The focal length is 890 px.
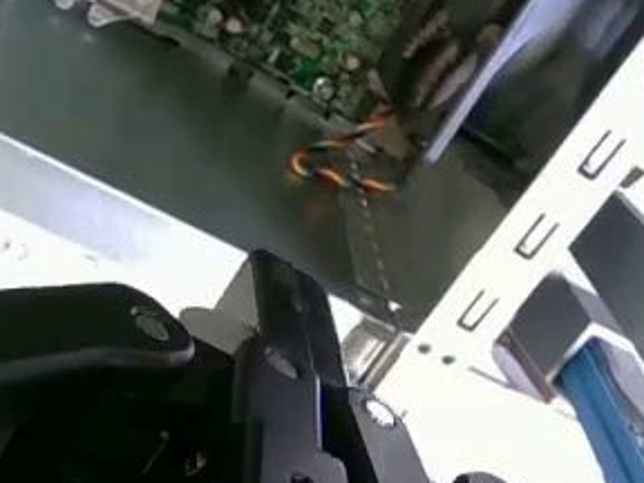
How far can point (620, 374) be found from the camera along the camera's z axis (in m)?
0.37

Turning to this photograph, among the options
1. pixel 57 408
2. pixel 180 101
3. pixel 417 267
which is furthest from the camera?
pixel 180 101

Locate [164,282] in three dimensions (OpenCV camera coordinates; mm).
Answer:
(-40, 11, 220)

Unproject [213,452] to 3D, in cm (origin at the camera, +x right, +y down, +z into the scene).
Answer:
(-1.3, 2.5, 10.2)

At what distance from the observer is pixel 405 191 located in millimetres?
294

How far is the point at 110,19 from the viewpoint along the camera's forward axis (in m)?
0.30

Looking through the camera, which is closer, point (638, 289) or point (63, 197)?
point (63, 197)

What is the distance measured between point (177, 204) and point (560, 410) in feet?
0.92

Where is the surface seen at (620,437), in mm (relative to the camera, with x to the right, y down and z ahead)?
(110, 73, 332)

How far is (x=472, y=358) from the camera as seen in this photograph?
21.8 centimetres

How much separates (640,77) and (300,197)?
4.37 inches

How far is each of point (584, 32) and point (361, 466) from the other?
0.13 metres

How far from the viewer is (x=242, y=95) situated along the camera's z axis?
1.105 ft

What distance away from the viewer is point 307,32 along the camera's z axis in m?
0.34

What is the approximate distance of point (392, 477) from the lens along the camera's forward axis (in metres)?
0.11

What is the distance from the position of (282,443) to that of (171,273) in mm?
129

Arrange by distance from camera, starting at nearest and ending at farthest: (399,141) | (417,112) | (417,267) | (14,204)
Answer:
(14,204), (417,112), (417,267), (399,141)

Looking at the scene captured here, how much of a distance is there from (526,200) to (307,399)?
4.15 inches

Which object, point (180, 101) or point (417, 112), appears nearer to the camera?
point (417, 112)

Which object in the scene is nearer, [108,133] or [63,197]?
[63,197]

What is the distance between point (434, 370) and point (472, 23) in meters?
0.09

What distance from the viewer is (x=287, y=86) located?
35.0 centimetres

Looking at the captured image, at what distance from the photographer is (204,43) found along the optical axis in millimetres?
340
